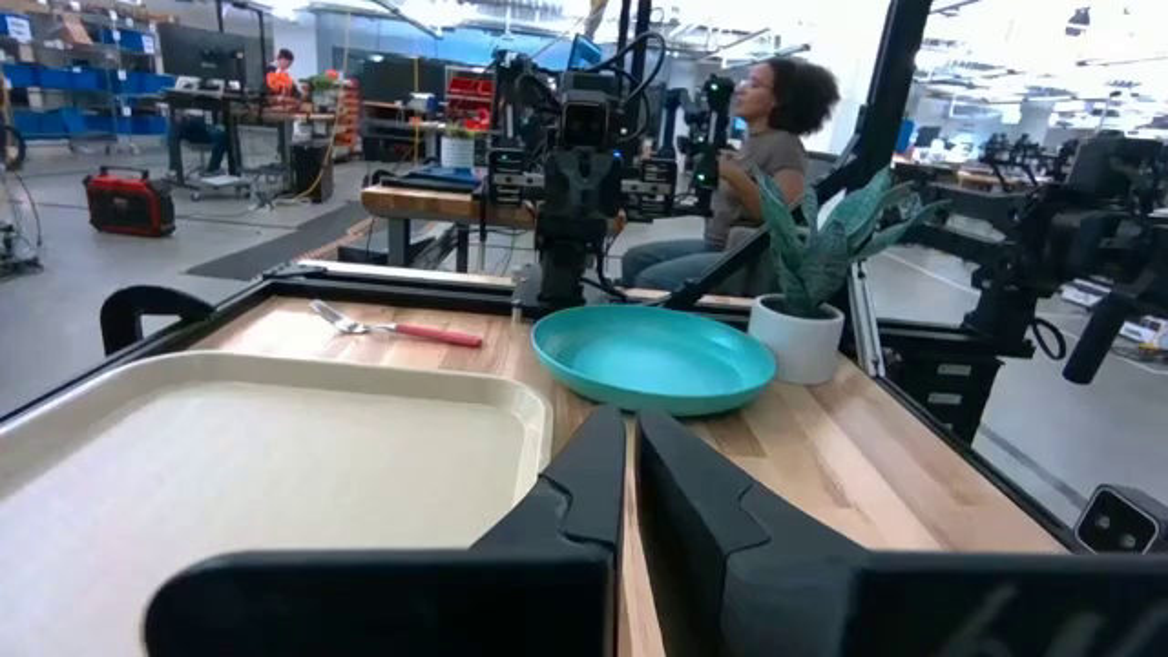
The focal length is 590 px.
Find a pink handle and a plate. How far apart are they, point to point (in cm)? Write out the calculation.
Pink handle: at (435, 334), depth ~ 65.9 cm
Plate: at (643, 356), depth ~ 66.3 cm
Difference across the image ~ 23.3 cm
Depth difference = 66.3 - 65.9 = 0.4 cm
Straight-line distance = sqrt(difference across the image**2 + depth difference**2) = sqrt(23.3**2 + 0.4**2) = 23.3 cm
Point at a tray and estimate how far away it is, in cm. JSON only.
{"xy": [212, 453], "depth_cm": 41.0}
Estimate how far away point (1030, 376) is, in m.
3.167
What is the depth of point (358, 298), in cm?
74.3
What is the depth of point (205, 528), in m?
0.342
